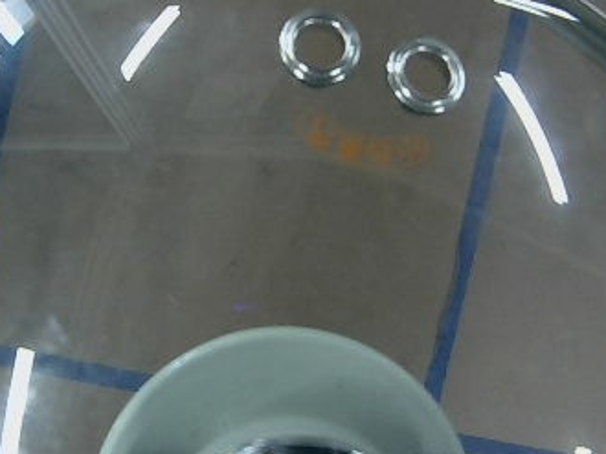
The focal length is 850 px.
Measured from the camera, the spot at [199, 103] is 20.3 centimeters away.
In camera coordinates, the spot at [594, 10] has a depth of 18.6 centimeters.
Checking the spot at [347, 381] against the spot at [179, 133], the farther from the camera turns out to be the spot at [179, 133].
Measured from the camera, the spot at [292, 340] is 15.1 centimeters away.
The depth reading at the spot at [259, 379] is 14.7 centimeters.
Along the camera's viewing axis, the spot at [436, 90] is 20.5 centimeters out.
